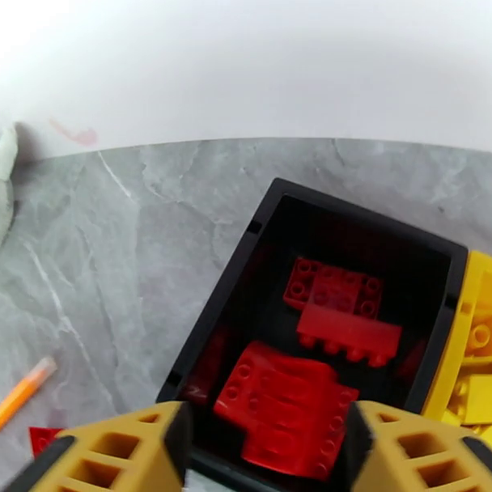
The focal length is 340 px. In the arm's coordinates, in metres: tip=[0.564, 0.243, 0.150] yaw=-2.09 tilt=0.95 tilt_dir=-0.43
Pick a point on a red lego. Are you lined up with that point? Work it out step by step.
Red lego: pixel (289, 402)
Spot straight below the gripper: (290, 412)
Offset right in the picture: about -0.001 m
Offset up in the picture: about 0.005 m
Picture right, in the arm's axes = (cos(yaw), sin(yaw)) = (cos(-2.09), sin(-2.09)) = (-0.496, -0.868)
Picture up, in the arm's axes = (-sin(yaw), cos(yaw)) = (0.868, -0.496)
Move = offset right * picture right + offset up * picture up = -0.001 * (-0.496, -0.868) + 0.005 * (0.868, -0.496) = (0.005, -0.002) m
Target = tip + move = (0.564, 0.243) + (0.005, -0.002) = (0.569, 0.241) m
Length of the move = sqrt(0.005^2 + (-0.002)^2) = 0.005 m
Lined up (within 0.02 m)? 0.005 < 0.02, so yes
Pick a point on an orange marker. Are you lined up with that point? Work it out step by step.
Orange marker: pixel (32, 381)
Spot straight below the gripper: (290, 412)
Offset right in the picture: about -0.225 m
Offset up in the picture: about 0.003 m
Picture right, in the arm's axes = (cos(yaw), sin(yaw)) = (cos(-2.09), sin(-2.09)) = (-0.496, -0.868)
Picture up, in the arm's axes = (-sin(yaw), cos(yaw)) = (0.868, -0.496)
Move = offset right * picture right + offset up * picture up = -0.225 * (-0.496, -0.868) + 0.003 * (0.868, -0.496) = (0.114, 0.194) m
Target = tip + move = (0.564, 0.243) + (0.114, 0.194) = (0.678, 0.437) m
Length of the move = sqrt(0.114^2 + 0.194^2) = 0.225 m
Lined up (within 0.02 m)? 0.225 >= 0.02, so no
